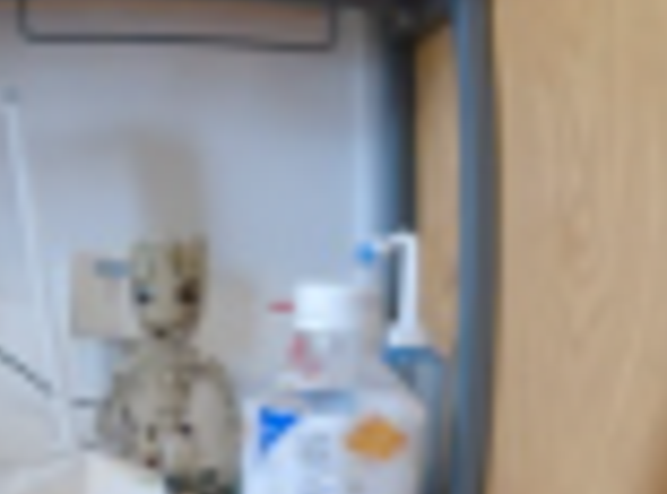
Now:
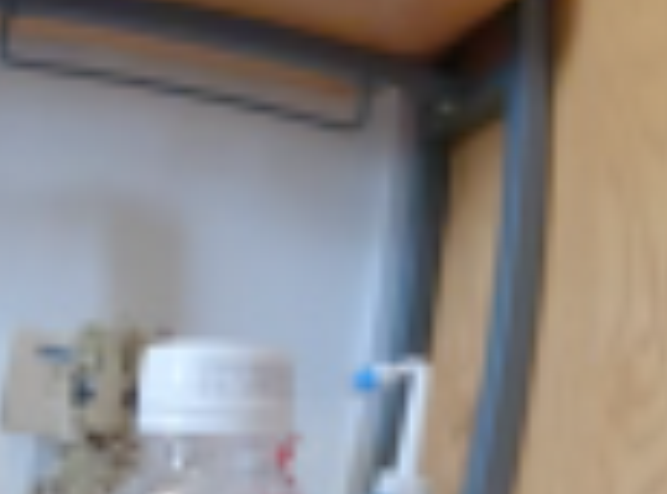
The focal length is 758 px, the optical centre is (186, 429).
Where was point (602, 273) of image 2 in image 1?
[542, 149]
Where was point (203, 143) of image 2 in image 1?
[201, 73]
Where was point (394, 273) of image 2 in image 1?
[379, 160]
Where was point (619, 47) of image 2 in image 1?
out of view
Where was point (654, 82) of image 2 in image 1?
out of view
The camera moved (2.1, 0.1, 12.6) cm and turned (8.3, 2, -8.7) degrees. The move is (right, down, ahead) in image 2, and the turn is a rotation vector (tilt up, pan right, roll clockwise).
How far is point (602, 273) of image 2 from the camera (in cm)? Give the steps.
In image 1: (542, 149)
Lens distortion: too large to triangulate
Depth by eye ≈ 40.3 cm
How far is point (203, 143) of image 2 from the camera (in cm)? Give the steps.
In image 1: (201, 73)
Lens distortion: too large to triangulate
Depth by eye ≈ 64.3 cm
